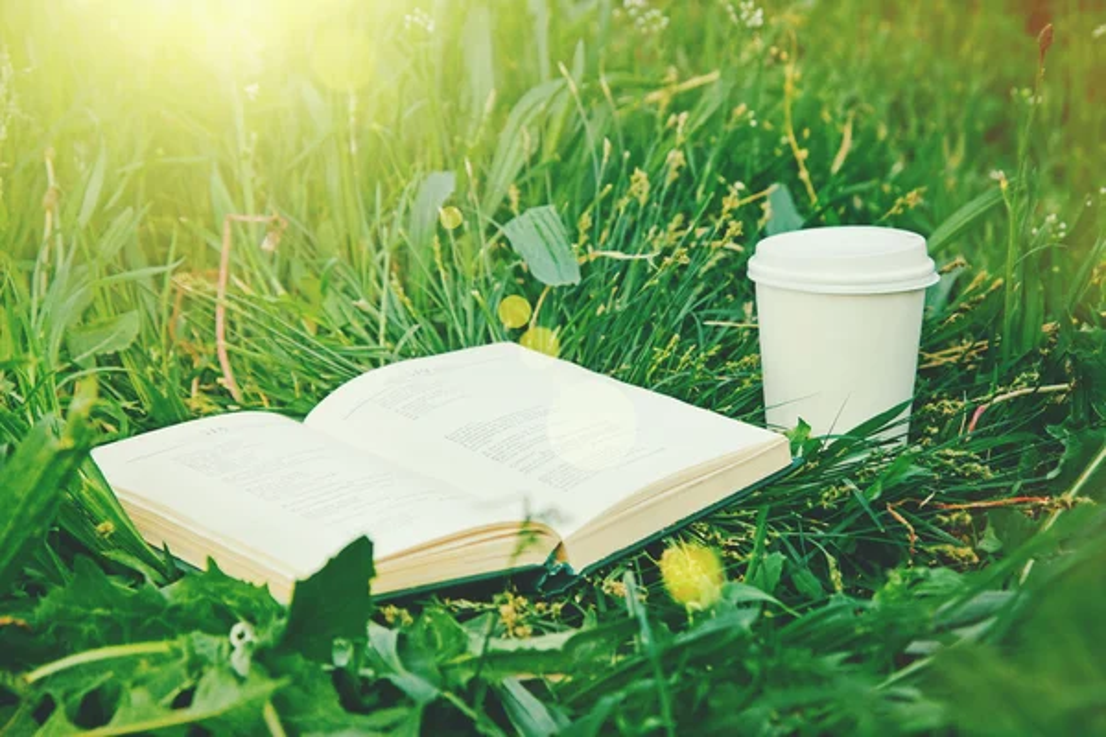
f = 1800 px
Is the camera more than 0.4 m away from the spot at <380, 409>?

yep

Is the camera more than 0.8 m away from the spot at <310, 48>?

yep

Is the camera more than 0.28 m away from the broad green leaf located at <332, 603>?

yep

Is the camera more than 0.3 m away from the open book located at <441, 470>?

yep

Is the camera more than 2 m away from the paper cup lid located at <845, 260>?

nope

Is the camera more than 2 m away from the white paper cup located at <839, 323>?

nope

